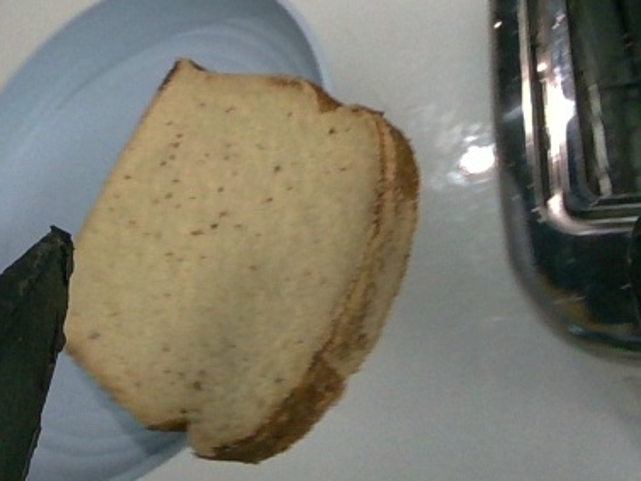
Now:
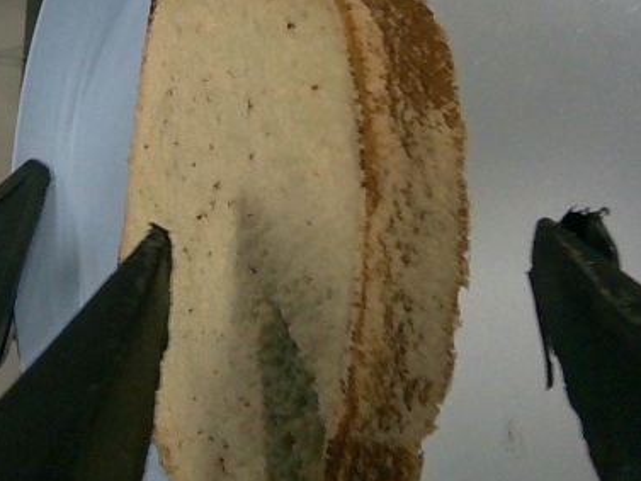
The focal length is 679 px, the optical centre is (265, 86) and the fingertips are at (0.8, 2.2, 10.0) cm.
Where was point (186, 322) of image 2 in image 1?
[158, 303]
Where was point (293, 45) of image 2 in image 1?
[331, 142]
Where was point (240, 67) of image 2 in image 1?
[272, 144]
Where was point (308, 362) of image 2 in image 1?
[298, 318]
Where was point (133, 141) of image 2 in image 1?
[112, 171]
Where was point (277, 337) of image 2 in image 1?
[271, 307]
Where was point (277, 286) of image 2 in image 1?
[278, 277]
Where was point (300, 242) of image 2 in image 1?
[305, 252]
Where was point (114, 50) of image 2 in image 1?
[88, 97]
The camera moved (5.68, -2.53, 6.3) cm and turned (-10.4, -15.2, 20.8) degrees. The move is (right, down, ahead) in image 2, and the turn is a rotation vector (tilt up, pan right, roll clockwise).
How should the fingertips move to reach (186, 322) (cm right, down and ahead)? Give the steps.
Match in image 1: (158, 303)
Lens distortion: small
Corrected for the turn = (158, 303) rotated by (10.4, 15.2, -20.8) degrees = (396, 167)
Parallax in x = 396 - 186 = 210 px
Pixels from centre = 396 - 265 = 131 px
Depth = (focal length * move right - pixels from centre * move ahead) / parallax = (679 * 5.68 - 131 * 6.3) / 210 = (3856.72 - 825.3) / 210 = 3031.42 / 210 = 14.4 cm
Right of the camera = (x - centre x) * depth / focal length = (186 - 265) * 14.4 / 679 = -1.7 cm
Down from the camera = (y - centre y) * depth / focal length = (322 - 86) * 14.4 / 679 = 5.0 cm
Offset = (right, down, depth) - fingertips = (-1.7, 5.0, 14.4) - (0.8, 2.2, 10.0) = (-2.5, 2.8, 4.4) cm
Between the fingers? no
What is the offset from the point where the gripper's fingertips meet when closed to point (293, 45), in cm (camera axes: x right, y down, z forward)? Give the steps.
Match in image 1: (331, 142)
Lens distortion: small
Corrected for the turn = (331, 142) rotated by (10.4, 15.2, -20.8) degrees = (513, -43)
Parallax in x = 513 - 293 = 220 px
Pixels from centre = 513 - 265 = 248 px
Depth = (focal length * move right - pixels from centre * move ahead) / parallax = (679 * 5.68 - 248 * 6.3) / 220 = (3856.72 - 1562.4) / 220 = 2294.32 / 220 = 10.4 cm
Right of the camera = (x - centre x) * depth / focal length = (293 - 265) * 10.4 / 679 = 0.4 cm
Down from the camera = (y - centre y) * depth / focal length = (45 - 86) * 10.4 / 679 = -0.6 cm
Offset = (right, down, depth) - fingertips = (0.4, -0.6, 10.4) - (0.8, 2.2, 10.0) = (-0.4, -2.8, 0.4) cm
Between the fingers? no
